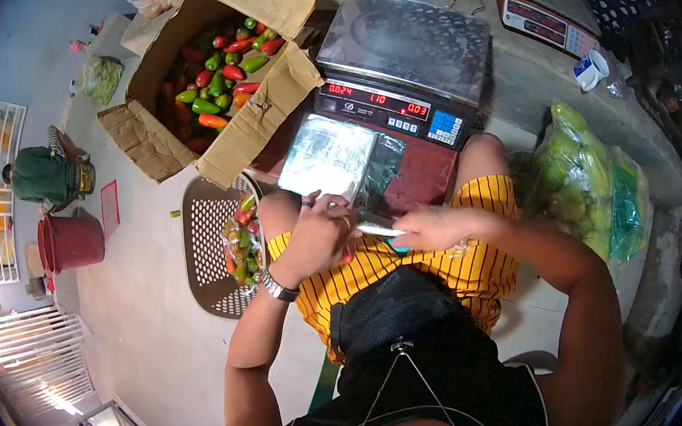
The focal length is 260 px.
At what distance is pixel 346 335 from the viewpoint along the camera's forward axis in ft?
1.398

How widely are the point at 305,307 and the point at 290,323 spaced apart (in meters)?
0.535

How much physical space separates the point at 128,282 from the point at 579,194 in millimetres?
2109

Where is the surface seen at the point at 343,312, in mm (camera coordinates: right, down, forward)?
(4, 187, 461)

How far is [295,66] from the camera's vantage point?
0.443 metres

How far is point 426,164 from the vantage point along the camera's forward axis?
542 millimetres

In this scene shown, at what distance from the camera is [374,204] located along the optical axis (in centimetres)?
55.4

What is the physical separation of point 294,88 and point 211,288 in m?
0.681

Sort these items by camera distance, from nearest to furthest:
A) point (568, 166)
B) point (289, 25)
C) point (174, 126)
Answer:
point (289, 25), point (568, 166), point (174, 126)

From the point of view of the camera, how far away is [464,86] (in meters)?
0.405

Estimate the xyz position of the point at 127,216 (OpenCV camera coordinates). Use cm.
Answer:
(-133.0, 4.6, 119.9)

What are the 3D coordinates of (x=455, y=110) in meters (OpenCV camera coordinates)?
(0.223, -0.197, 0.438)

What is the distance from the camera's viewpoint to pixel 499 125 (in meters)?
0.871

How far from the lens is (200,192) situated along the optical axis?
75.7 cm

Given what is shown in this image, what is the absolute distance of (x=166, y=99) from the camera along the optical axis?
532 millimetres

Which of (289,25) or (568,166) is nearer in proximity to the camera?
(289,25)

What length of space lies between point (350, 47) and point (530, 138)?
0.866 metres

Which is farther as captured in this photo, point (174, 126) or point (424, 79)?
point (174, 126)

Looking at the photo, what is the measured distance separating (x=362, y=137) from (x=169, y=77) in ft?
1.841

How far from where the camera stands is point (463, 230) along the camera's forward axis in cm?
33.0

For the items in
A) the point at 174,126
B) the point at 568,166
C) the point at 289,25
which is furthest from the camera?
the point at 174,126

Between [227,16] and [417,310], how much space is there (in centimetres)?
83.4
